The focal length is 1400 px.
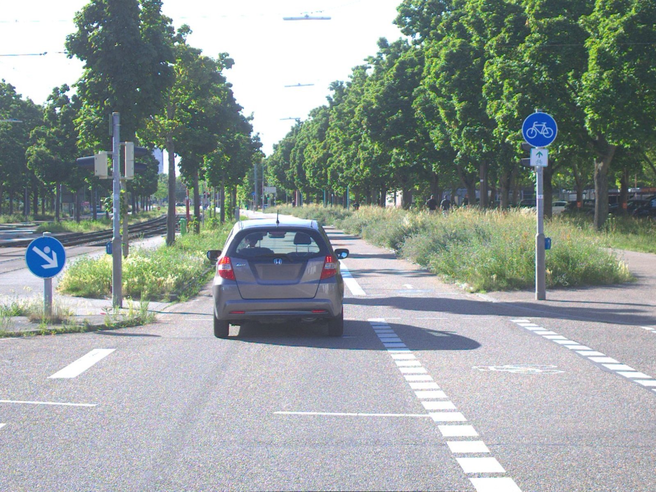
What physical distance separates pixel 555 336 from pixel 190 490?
10.5 metres

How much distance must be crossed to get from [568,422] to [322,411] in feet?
6.49

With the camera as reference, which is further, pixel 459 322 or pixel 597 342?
pixel 459 322

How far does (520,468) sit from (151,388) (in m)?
4.84

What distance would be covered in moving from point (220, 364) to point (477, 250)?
14.3 m

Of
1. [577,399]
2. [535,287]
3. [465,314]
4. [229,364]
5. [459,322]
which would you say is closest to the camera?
[577,399]

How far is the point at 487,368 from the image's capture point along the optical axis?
14218mm

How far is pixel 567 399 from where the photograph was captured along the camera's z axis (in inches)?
468

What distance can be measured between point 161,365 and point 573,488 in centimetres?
736

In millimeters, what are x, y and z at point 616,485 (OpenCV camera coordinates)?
(1678, 1385, 8168)

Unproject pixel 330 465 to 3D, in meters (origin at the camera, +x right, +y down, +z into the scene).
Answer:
(0.01, 1.37, 8.85)

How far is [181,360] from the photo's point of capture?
15.2m

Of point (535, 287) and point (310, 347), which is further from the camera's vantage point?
point (535, 287)

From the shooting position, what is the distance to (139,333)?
19.0 metres

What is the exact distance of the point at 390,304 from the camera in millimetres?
23985

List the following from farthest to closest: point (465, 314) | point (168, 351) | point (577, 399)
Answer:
1. point (465, 314)
2. point (168, 351)
3. point (577, 399)

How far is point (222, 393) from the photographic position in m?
12.2

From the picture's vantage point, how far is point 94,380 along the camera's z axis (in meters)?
13.3

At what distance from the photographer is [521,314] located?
2185 centimetres

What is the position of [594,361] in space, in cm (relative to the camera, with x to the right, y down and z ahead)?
(284, 122, 1492)

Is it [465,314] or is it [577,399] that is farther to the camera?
[465,314]

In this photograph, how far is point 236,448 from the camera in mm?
9485

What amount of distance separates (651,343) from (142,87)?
14.6 meters
